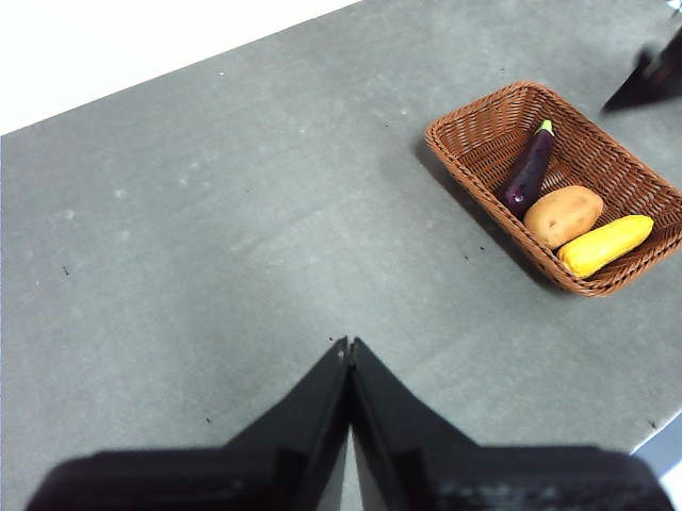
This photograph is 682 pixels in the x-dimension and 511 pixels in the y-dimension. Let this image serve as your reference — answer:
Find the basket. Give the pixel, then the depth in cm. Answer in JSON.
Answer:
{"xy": [474, 132], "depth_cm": 66.0}

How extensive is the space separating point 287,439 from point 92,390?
0.504 meters

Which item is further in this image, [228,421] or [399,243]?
[399,243]

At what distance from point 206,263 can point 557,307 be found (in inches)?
16.26

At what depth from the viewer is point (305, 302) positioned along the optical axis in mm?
553

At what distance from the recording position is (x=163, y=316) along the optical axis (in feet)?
1.793

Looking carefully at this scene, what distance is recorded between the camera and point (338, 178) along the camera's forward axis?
658mm

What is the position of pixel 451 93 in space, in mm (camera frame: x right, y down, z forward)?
(158, -253, 751)

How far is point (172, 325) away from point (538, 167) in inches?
18.80

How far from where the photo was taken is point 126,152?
0.687 metres

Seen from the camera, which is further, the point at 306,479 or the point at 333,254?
the point at 333,254

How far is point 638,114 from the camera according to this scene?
72.0cm

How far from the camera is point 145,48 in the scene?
73.3 centimetres

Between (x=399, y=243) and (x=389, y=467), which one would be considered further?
(x=399, y=243)

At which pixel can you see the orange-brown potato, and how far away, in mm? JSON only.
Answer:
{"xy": [562, 216], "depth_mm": 545}

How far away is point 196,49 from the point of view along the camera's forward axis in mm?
782

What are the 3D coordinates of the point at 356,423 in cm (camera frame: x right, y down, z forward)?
(0.2, 3.7, 10.7)

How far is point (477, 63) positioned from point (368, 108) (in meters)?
0.209

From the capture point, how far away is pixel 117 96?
75.2 cm

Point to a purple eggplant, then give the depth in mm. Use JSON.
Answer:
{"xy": [528, 171], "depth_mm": 599}
